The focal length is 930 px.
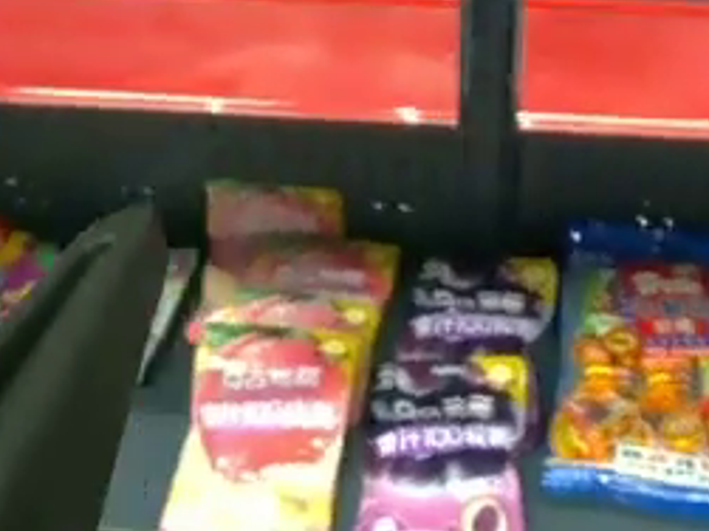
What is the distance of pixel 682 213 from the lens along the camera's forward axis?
2.256 ft

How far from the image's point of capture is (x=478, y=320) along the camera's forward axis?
66.9 centimetres

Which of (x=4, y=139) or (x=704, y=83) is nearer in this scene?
(x=704, y=83)

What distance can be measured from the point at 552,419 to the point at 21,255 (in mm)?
450

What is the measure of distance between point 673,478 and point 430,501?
0.155 meters

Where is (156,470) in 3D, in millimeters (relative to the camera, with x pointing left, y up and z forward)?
(131, -140, 638)

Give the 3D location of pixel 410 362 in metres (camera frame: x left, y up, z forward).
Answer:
(-0.043, -0.071, 0.658)

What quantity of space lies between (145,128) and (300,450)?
11.10 inches

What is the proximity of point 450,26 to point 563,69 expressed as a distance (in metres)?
0.035

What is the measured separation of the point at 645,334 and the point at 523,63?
0.405m

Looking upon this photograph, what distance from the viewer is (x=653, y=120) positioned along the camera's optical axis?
0.267 m

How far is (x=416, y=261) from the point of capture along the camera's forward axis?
0.734 metres

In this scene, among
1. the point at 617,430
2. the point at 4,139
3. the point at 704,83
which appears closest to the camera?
the point at 704,83

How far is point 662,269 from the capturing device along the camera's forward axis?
2.156 ft

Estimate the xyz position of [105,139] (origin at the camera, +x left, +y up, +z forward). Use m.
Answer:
(0.188, 0.096, 0.738)

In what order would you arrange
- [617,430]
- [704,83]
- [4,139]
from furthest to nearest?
[4,139] → [617,430] → [704,83]

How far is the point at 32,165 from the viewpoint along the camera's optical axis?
0.768 metres

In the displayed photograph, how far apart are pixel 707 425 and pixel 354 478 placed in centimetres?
23.5

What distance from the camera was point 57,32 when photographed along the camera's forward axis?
0.297 meters

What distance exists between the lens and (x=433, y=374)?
65.0 cm

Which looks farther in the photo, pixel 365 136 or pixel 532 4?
pixel 365 136

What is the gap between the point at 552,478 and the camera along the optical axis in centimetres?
57.5
